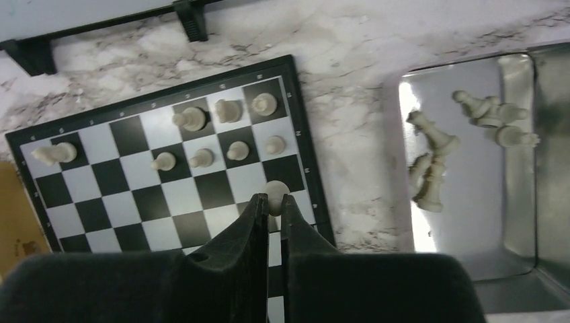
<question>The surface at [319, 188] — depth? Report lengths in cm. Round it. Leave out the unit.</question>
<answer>25</answer>
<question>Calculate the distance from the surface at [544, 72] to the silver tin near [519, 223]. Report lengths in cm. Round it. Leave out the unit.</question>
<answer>12</answer>
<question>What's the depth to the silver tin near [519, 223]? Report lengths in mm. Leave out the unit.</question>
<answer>248</answer>
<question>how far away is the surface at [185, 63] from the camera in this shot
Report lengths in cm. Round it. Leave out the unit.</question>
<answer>26</answer>
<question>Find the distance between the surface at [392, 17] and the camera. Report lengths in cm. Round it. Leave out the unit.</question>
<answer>23</answer>
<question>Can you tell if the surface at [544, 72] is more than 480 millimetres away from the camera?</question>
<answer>no</answer>
